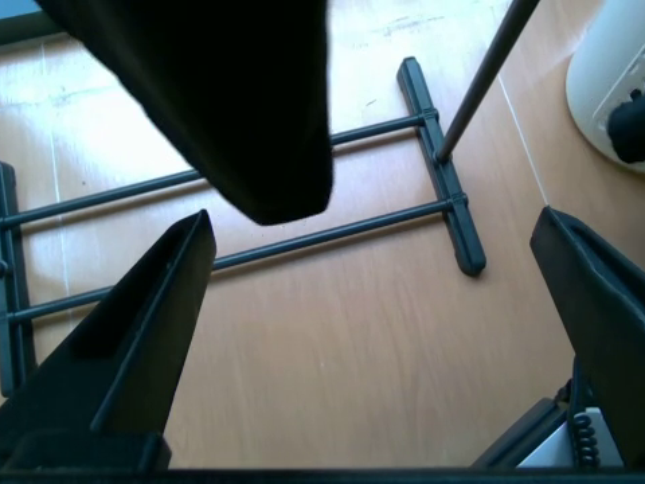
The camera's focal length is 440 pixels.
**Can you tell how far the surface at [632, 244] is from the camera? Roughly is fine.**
0.69m

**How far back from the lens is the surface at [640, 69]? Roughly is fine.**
0.54m

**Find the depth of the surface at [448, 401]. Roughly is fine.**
0.64m

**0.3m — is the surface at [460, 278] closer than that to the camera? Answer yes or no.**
no

